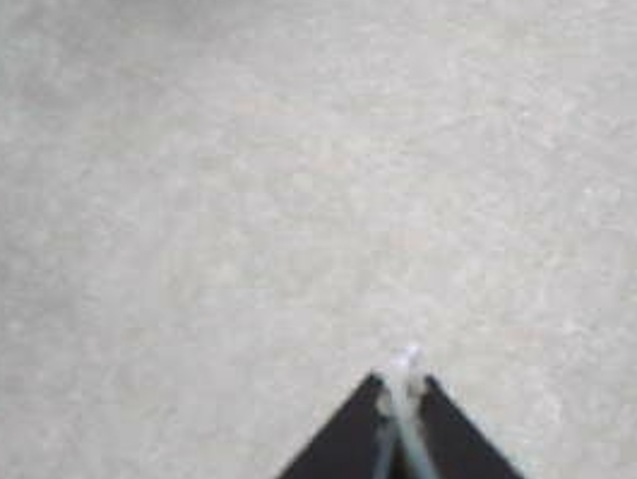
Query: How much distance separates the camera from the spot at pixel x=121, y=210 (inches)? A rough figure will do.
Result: 15
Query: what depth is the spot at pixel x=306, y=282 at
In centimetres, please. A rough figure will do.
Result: 36
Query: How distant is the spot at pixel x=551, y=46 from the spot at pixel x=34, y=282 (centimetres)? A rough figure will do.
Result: 19
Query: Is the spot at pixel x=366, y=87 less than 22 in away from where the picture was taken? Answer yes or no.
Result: Yes
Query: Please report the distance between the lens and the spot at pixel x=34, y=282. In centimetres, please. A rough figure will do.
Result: 37
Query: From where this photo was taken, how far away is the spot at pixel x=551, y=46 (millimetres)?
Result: 363
